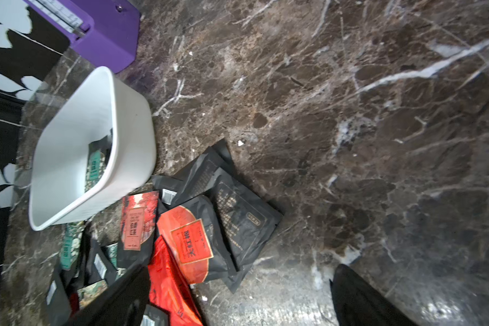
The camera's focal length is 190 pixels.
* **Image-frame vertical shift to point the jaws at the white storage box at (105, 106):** up
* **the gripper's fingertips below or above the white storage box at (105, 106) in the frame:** below
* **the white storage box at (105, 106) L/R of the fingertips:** left
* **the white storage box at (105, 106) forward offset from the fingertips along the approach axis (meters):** 0.23
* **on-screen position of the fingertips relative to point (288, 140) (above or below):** below
